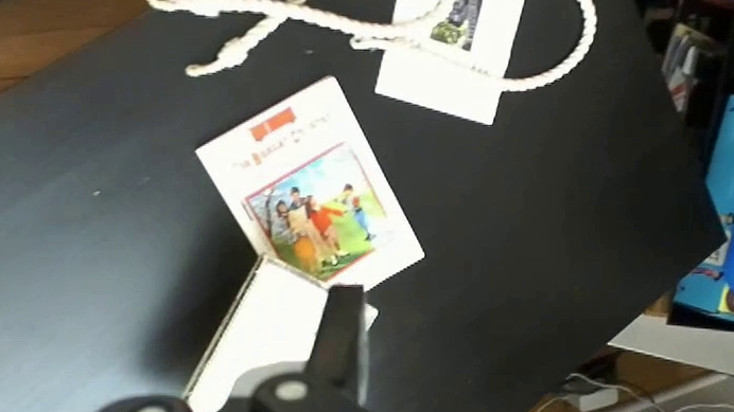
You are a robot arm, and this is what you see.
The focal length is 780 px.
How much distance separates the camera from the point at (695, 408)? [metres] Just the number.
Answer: 1.313
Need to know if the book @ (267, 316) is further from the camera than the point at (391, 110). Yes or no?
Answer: No.
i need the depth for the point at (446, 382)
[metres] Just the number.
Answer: 0.796
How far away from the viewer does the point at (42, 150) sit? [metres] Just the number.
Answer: 0.630
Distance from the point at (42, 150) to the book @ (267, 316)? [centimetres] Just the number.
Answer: 21.7
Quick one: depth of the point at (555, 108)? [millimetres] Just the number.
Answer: 795
